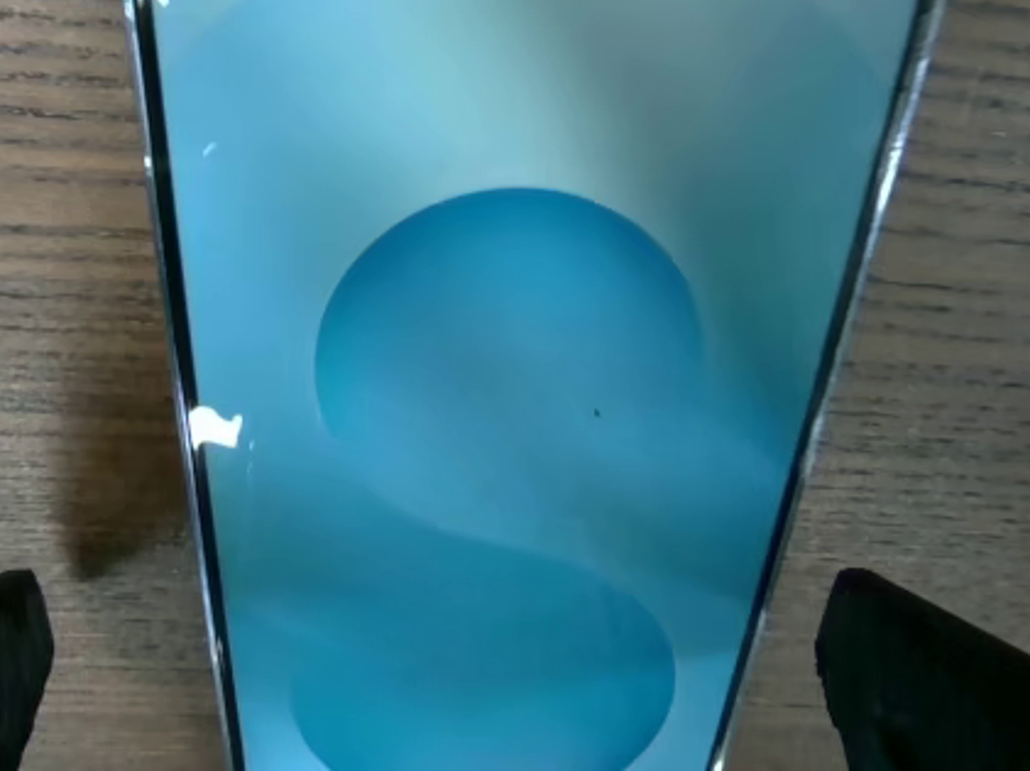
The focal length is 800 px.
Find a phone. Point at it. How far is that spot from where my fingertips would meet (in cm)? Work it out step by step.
Where the fingertips would meet: at (432, 612), depth: about 9.5 cm
Phone: at (527, 111), depth: about 7.5 cm
Forward = object depth - fingertip depth = 7.5 - 9.5 = -2.0 cm
Right of the fingertips: about 0.9 cm
Down from the fingertips: about -5.5 cm
Straight-line distance = sqrt(forward^2 + right^2 + down^2) = sqrt((-2.0)^2 + 0.9^2 + (-5.5)^2) = 5.9 cm
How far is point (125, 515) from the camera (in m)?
0.10
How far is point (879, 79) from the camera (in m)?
0.08
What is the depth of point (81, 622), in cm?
11.0
